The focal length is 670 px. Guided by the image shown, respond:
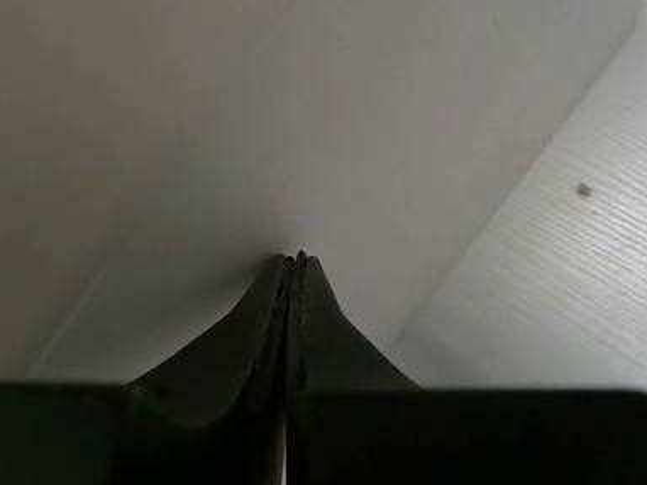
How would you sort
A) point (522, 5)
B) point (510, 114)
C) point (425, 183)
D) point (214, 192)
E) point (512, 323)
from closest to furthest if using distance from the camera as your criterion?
point (214, 192) → point (522, 5) → point (425, 183) → point (510, 114) → point (512, 323)

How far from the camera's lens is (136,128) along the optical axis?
0.100m

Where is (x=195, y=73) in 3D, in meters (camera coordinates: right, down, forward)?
(-0.020, -0.026, 0.101)

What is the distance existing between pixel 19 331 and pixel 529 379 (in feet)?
0.773

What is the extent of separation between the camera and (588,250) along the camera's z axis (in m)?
0.288

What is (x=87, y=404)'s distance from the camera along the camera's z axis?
0.112 ft

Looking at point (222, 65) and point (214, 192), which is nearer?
point (222, 65)

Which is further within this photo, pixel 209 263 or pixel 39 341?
pixel 209 263

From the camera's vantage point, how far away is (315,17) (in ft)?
0.374

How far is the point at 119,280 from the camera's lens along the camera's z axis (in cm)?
12.0

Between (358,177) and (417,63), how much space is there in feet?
0.104

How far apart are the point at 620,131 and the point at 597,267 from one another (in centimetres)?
6.1

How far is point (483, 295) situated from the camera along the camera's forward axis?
0.995 feet

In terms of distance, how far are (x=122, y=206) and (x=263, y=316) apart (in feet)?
0.096

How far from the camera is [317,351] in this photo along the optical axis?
93 millimetres

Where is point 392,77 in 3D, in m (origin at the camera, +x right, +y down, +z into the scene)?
(0.015, -0.037, 0.148)

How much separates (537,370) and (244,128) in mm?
217

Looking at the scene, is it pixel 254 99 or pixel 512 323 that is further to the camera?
pixel 512 323

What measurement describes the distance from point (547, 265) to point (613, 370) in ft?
0.167

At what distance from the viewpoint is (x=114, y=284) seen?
12.0 cm

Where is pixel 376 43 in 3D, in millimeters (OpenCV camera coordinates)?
(11, -41, 134)

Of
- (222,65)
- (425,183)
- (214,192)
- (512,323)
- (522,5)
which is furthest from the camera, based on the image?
(512,323)

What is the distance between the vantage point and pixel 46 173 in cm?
9.3
